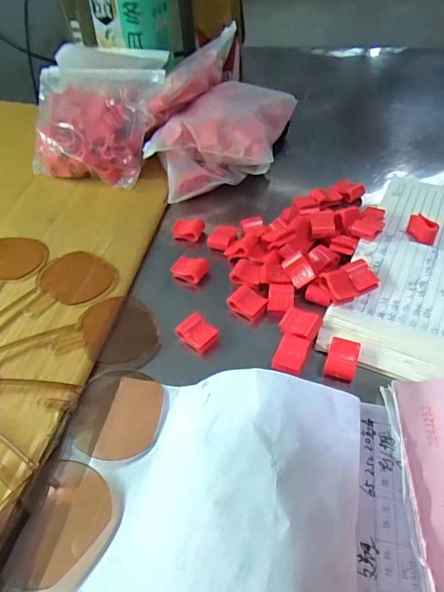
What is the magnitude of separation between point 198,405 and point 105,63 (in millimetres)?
429

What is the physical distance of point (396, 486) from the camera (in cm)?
24.6

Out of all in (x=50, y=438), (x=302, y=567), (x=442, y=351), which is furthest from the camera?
(x=442, y=351)

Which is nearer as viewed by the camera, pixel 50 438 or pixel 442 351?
pixel 50 438

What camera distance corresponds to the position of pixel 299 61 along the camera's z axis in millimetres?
788

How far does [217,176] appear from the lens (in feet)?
1.500

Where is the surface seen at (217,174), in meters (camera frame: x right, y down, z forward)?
(-0.005, -0.127, 0.458)

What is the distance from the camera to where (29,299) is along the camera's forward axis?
354 millimetres

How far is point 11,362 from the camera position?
317 mm

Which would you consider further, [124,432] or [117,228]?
[117,228]

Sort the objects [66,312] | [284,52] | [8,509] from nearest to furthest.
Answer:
[8,509] < [66,312] < [284,52]

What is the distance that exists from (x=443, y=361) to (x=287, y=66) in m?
0.683

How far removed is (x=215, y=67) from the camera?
0.467 metres

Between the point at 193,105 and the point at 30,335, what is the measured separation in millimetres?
295

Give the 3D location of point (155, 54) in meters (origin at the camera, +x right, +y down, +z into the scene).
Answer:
(-0.075, -0.272, 0.496)

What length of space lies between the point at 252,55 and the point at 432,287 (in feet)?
2.002

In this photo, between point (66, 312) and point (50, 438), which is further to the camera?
point (66, 312)

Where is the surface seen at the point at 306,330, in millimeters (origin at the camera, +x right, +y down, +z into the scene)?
(61, 25, 318)

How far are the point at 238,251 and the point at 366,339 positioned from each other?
0.130 metres

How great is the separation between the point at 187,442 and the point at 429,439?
14.2 centimetres

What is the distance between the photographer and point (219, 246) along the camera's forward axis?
15.62 inches

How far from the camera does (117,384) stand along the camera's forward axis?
0.305 metres

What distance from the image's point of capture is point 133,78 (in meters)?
0.477
